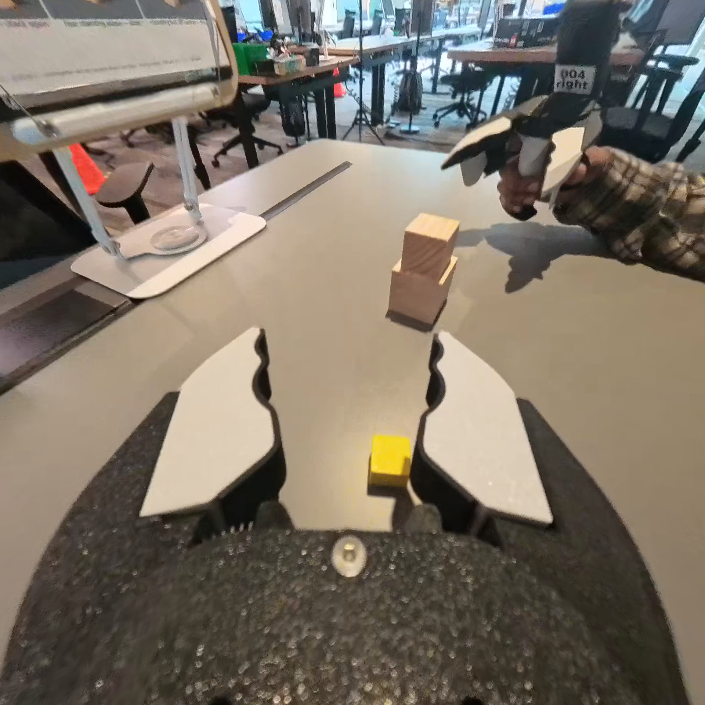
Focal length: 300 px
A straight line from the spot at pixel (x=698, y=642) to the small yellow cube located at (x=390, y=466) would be 172 millimeters long.
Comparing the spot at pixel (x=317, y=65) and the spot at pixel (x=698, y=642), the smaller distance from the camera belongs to the spot at pixel (x=698, y=642).
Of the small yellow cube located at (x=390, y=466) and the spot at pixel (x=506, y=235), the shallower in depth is the small yellow cube located at (x=390, y=466).
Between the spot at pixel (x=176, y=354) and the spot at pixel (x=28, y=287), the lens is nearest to the spot at pixel (x=176, y=354).
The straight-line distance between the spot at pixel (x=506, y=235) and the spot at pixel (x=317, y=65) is 2616 millimeters.
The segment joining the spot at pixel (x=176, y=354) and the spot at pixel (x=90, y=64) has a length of 263 millimeters.
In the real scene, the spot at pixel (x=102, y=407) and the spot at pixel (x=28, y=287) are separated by 249 millimeters, point to point.
